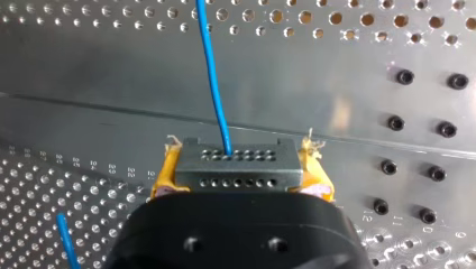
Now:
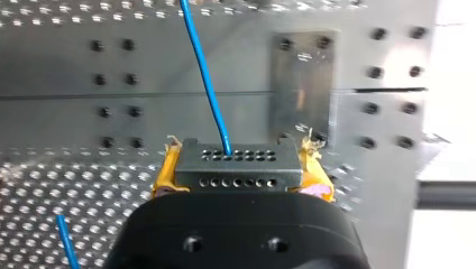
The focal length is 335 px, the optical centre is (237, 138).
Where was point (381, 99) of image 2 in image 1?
out of view
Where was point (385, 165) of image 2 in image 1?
out of view
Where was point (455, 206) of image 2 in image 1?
out of view
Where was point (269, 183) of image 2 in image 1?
moved
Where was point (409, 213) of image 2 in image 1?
out of view
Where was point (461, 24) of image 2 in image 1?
out of view
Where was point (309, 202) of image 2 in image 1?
on the gripper
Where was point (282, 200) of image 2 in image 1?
on the gripper
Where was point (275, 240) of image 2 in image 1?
on the gripper
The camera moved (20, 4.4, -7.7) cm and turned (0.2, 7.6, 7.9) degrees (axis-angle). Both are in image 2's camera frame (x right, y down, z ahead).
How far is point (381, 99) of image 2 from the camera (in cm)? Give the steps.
In image 1: out of view, so can't triangulate
Depth by eye ≈ 28.1 cm
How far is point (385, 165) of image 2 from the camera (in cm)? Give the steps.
In image 1: out of view, so can't triangulate
Depth by eye ≈ 29.4 cm
